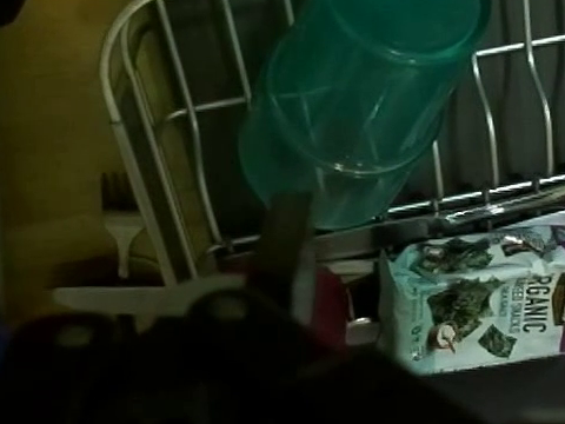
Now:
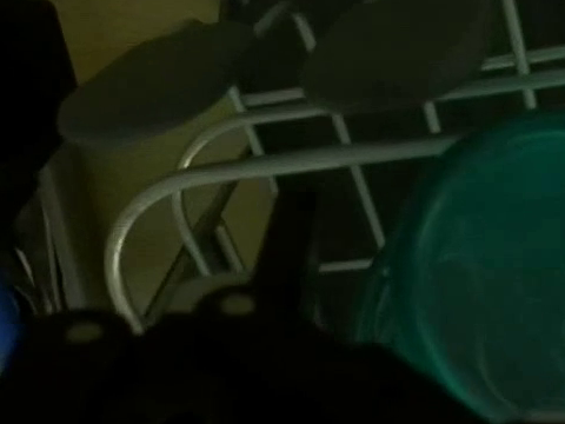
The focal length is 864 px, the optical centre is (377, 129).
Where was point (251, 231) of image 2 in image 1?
[144, 87]
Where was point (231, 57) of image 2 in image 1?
out of view
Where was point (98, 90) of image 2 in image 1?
out of view
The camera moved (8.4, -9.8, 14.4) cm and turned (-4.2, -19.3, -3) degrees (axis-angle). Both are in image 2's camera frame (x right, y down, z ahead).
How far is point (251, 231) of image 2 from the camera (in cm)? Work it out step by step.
Same point in image 1: (144, 87)
Lens distortion: small
With the camera's turn undone = (144, 87) rotated by (4.2, 19.3, 3) degrees = (444, 21)
Parallax in y = 21 − 231 = -210 px
Pixels from centre = 21 − 129 = -108 px
Depth = (focal length × move down − pixels from centre × move ahead) / parallax = (864 × (-9.8) − (-108) × 14.4) / (-210) = (-8467.2 − (-1555.2)) / (-210) = -6912 / (-210) = 32.9 cm
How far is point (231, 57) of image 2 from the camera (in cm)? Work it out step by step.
Same point in image 1: out of view, so can't triangulate
Estimated depth ≈ 20.5 cm
